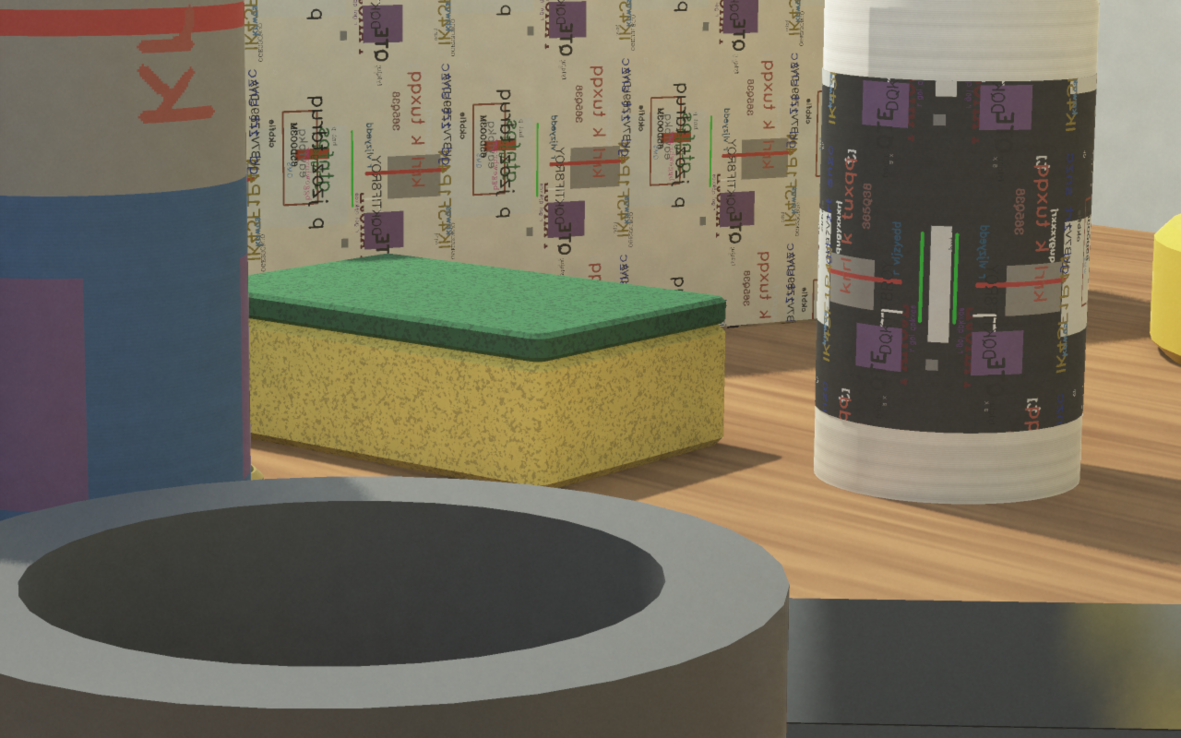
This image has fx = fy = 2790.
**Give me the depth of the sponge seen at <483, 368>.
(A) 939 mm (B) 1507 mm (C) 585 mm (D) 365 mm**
C

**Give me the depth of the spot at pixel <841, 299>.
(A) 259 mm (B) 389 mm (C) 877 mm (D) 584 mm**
D

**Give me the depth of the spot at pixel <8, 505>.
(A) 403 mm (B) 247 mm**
A

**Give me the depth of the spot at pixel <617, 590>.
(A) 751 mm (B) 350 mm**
B

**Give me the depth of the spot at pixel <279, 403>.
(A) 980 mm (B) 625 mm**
B

